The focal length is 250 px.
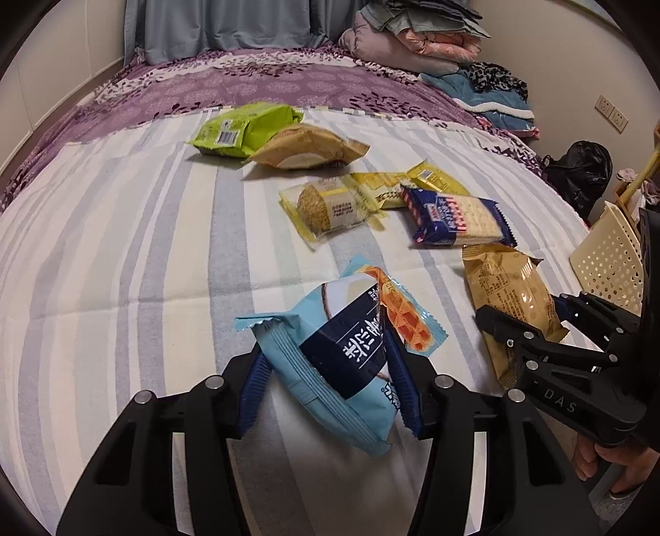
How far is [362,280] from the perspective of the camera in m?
0.11

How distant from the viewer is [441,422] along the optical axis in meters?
0.06

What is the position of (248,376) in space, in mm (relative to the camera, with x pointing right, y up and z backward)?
(-28, -38, -82)

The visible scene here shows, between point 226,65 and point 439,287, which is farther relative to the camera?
point 226,65

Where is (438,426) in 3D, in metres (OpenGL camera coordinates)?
(0.033, -0.047, -0.061)

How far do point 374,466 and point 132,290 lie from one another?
18.2 centimetres

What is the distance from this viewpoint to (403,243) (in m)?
0.19

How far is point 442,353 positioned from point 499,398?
0.261 ft

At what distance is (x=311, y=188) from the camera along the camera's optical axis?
0.17m

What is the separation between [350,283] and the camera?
0.11 m

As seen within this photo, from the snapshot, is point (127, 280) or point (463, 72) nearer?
point (127, 280)

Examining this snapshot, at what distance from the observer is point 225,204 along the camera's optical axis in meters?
0.19

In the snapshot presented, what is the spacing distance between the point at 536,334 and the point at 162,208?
0.29 metres

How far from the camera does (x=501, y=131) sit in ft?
2.51

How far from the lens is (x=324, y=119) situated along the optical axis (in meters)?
0.45

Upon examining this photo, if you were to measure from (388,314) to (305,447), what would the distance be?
8.4 cm

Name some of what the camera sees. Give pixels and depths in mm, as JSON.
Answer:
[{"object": "striped sheet", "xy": [124, 289], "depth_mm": 132}, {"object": "light-blue waffle packet", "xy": [351, 359], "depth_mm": 87}]

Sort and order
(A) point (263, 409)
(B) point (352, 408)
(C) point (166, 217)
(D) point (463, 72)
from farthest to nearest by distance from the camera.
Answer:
(D) point (463, 72) → (C) point (166, 217) → (A) point (263, 409) → (B) point (352, 408)
